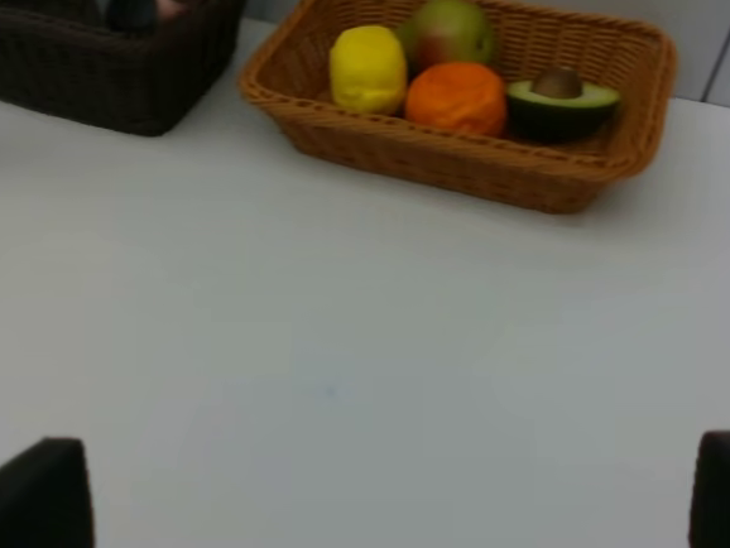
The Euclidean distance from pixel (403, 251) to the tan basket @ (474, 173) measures 0.074 metres.
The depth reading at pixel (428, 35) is 0.578 metres.
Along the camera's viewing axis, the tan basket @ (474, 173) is 0.533 metres out.
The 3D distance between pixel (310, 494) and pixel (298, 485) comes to 0.008 metres.
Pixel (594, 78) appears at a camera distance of 0.620 metres.
